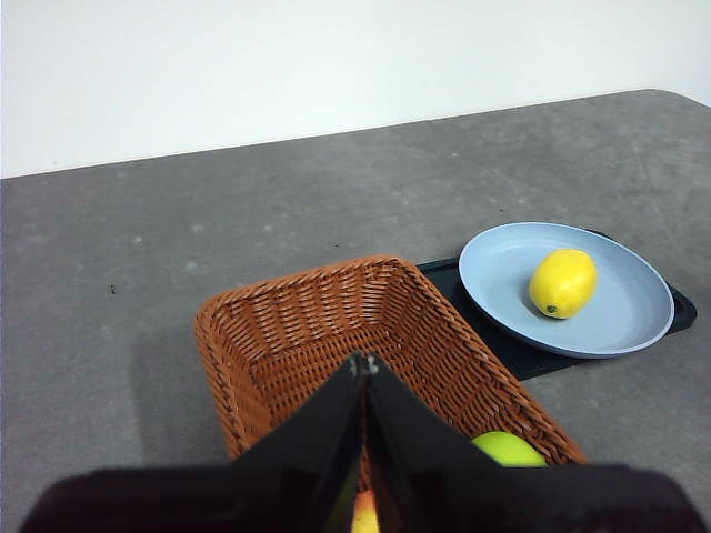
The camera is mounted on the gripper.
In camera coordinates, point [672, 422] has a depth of 40.7 cm.
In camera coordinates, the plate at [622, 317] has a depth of 49.5 cm.
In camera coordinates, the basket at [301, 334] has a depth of 44.5 cm.
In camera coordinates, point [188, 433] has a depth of 38.1 cm.
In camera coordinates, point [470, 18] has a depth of 79.0 cm.
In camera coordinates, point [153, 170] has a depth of 69.6 cm.
